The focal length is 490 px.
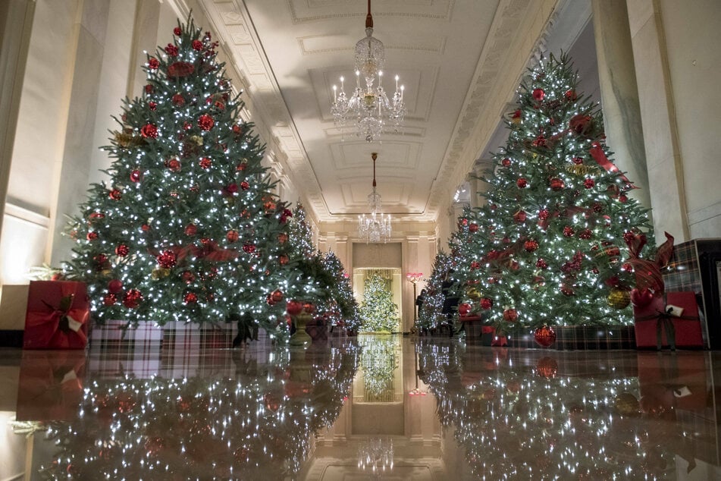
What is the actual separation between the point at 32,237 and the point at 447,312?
7.29 metres

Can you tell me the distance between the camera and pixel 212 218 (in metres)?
4.07

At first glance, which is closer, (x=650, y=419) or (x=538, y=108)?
(x=650, y=419)

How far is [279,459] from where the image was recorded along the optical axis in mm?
527

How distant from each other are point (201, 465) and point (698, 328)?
3.61 meters

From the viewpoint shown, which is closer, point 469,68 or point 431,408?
point 431,408

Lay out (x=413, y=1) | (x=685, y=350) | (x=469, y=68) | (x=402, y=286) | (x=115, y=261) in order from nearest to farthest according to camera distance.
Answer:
(x=685, y=350) < (x=115, y=261) < (x=413, y=1) < (x=469, y=68) < (x=402, y=286)

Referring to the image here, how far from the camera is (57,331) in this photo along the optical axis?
123 inches

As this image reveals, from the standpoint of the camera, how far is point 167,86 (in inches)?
168

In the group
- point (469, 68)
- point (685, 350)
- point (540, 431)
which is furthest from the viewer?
point (469, 68)

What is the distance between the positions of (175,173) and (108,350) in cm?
146

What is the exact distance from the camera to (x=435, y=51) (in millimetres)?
8680

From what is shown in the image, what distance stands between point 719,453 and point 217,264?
3772 mm

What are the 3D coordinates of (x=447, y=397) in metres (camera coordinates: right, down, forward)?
(0.20, 0.36, 1.12)

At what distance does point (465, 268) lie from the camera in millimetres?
6496

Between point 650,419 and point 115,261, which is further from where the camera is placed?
point 115,261

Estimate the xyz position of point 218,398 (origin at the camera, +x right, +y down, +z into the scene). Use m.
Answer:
(-0.29, 0.33, 1.01)

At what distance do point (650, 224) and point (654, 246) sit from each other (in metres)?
0.50

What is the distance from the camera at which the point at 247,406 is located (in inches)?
35.8

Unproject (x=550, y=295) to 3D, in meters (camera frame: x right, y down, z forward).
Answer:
(1.64, 0.47, 4.17)

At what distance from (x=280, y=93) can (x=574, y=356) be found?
857 cm

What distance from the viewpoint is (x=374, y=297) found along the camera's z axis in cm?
2008

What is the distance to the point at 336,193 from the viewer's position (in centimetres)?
1662
